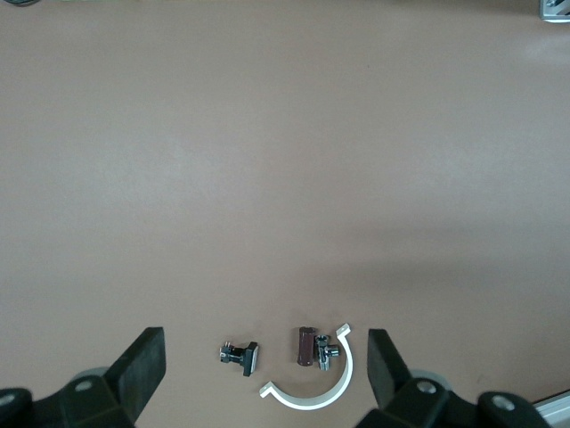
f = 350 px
**Question:** So how far away from us is the white C-shaped clip at (308, 403) in this picture?
**Answer:** 24.2 inches.

**Question:** distance from camera to pixel (354, 22)?
**Answer:** 23.2 inches.

**Question:** Is pixel (207, 282) less than 48 inches out from the lens? Write 1 for yes and 0 for no.
**Answer:** 1

**Question:** What's the straight distance from the white C-shaped clip at (308, 403) over to pixel (354, 22)?
**Answer:** 26.5 inches.

